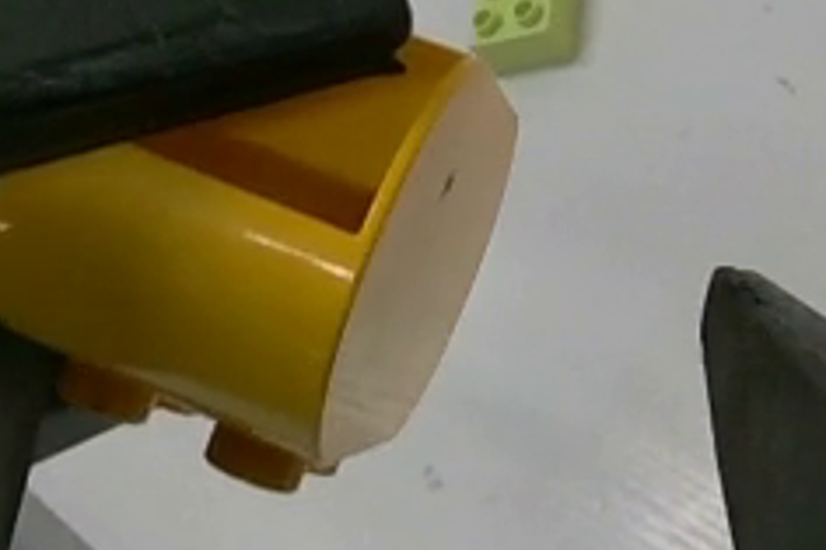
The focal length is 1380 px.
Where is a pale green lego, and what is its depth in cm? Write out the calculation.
Location: (526, 15)
Edges: (477, 7), (582, 7)
Apparent size = 582 − 477 = 105 px
True size ≈ 3.6 cm
Depth = focal length × true size / apparent size = 1380 × 3.6 / 105 = 47.3 cm
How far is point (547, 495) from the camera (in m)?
0.391
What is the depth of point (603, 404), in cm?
39.6
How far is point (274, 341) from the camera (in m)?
0.108
